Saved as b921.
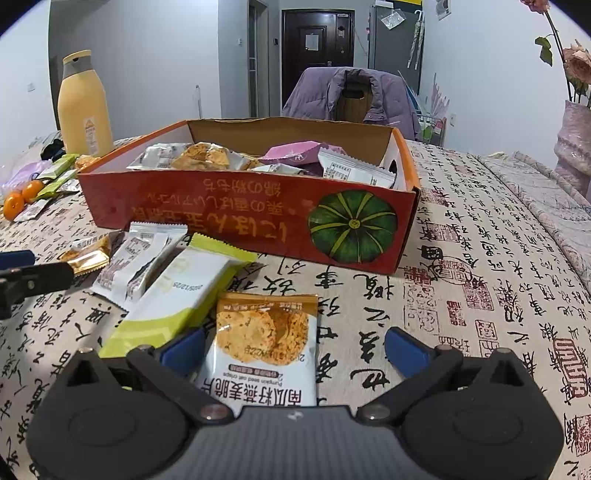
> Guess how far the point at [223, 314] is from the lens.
15.3 centimetres
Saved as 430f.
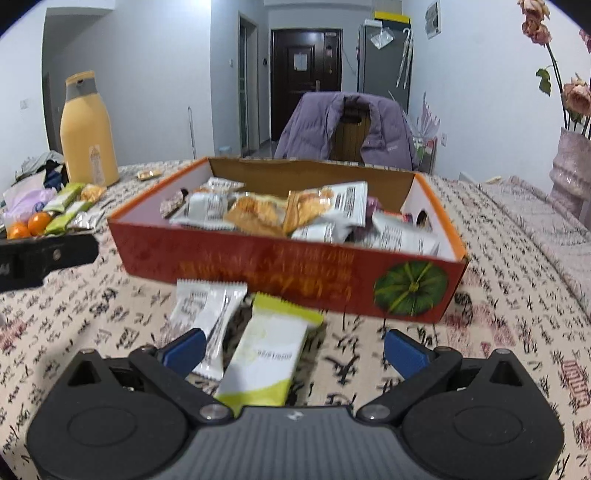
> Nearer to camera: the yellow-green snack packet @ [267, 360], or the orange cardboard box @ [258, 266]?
the yellow-green snack packet
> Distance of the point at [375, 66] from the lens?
223.3 centimetres
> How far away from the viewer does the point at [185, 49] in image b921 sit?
195.2 centimetres
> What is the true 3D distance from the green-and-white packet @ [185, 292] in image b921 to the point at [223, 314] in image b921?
2.8 centimetres
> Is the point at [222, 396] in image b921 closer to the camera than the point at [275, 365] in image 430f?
yes
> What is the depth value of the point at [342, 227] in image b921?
18.3 centimetres
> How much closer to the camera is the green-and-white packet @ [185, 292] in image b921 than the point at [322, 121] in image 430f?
89.4 centimetres
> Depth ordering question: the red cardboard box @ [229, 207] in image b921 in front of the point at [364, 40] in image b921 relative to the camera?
yes
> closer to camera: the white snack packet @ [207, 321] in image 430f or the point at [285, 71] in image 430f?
the white snack packet @ [207, 321] in image 430f
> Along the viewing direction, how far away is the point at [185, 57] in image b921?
201.0 centimetres
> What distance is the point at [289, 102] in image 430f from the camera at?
402.8 centimetres
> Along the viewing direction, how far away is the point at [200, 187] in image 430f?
37.5 centimetres
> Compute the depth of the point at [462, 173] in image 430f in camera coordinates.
127.2 centimetres
